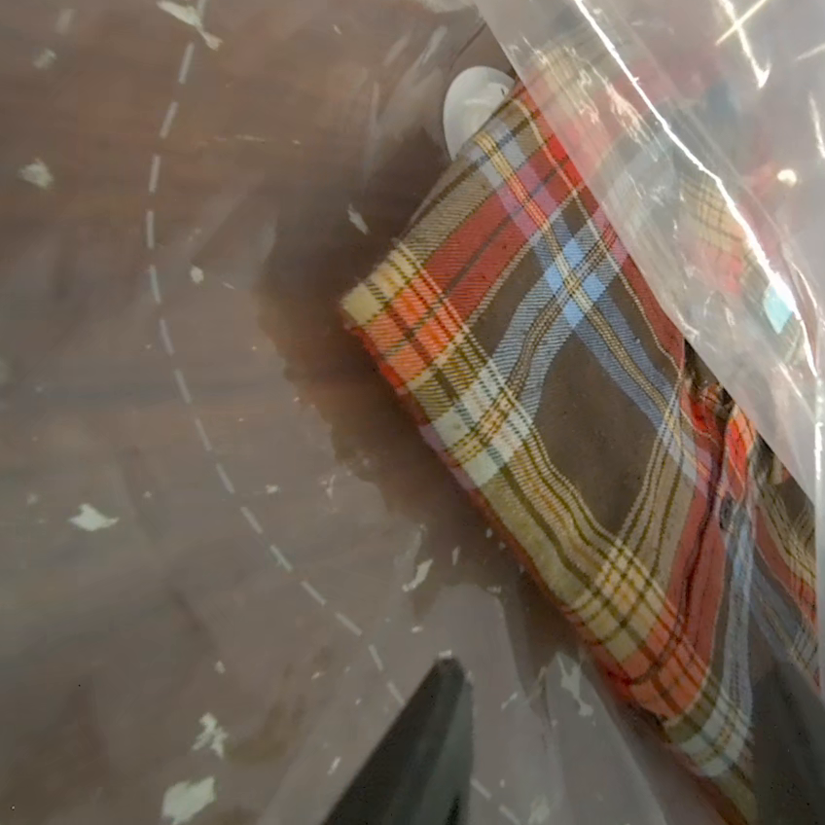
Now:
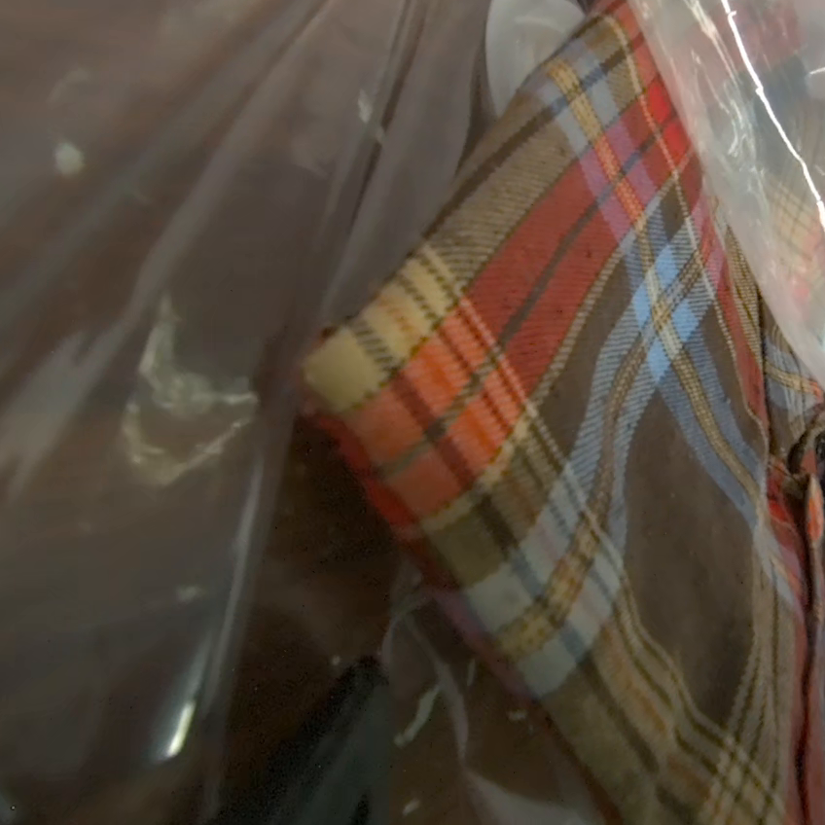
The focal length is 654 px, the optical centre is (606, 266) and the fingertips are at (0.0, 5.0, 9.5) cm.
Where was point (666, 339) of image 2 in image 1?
[579, 299]
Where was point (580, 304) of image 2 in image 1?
[499, 274]
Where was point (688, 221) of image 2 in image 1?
[589, 223]
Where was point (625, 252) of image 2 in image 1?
[533, 244]
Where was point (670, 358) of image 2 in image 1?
[584, 312]
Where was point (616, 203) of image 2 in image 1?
[525, 216]
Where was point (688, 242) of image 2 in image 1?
[591, 236]
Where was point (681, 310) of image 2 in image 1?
[589, 281]
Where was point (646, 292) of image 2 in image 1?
[557, 269]
